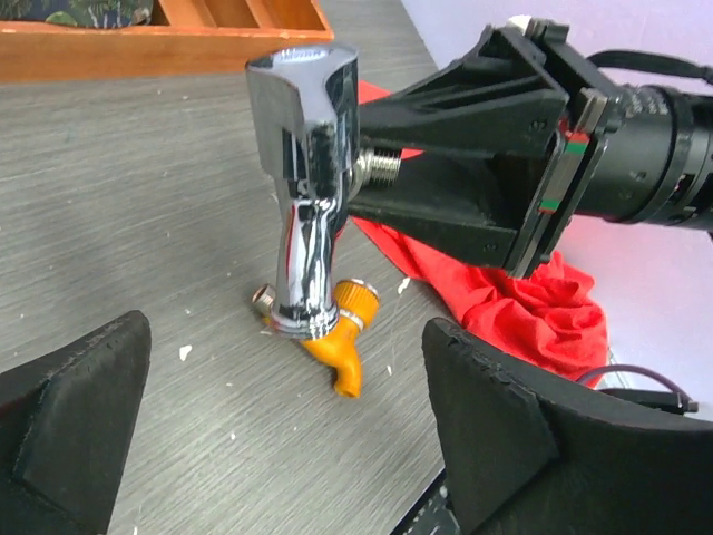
gripper to the wooden tray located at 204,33: go left or go right?
Left
gripper to the orange faucet: go left or go right?
Right
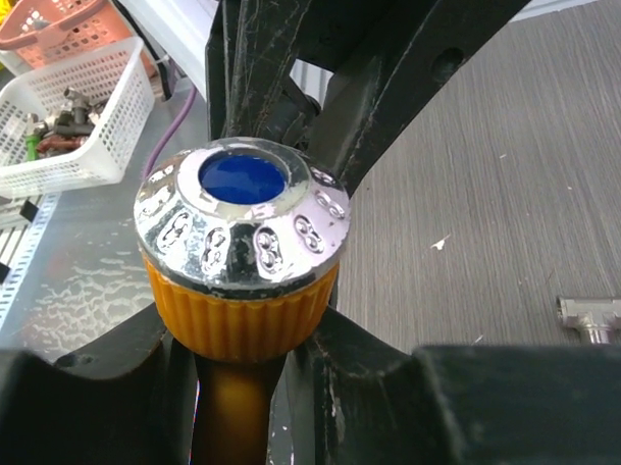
gripper to the shiny silver faucet located at 596,316: go left or go right?
Right
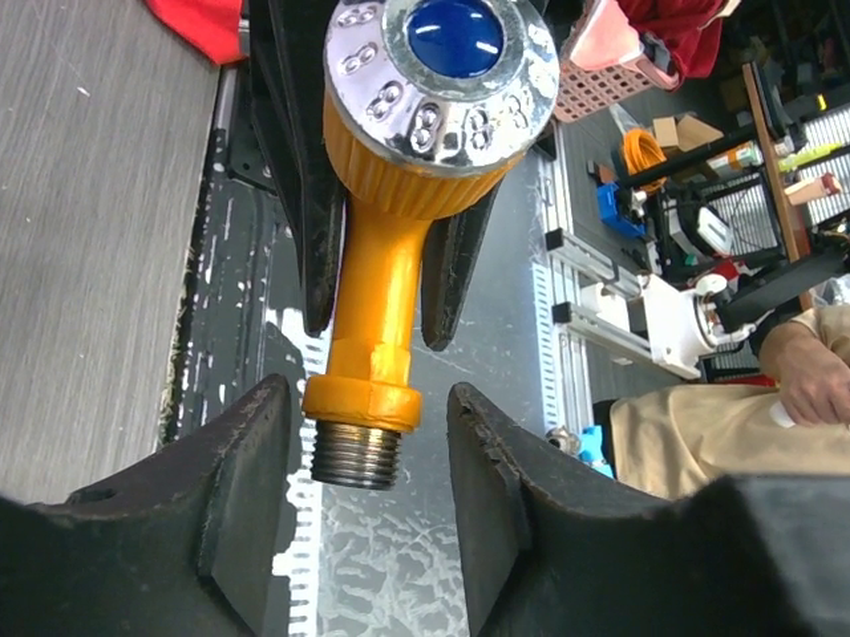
gripper to the orange-yellow faucet: go left or go right?
Right
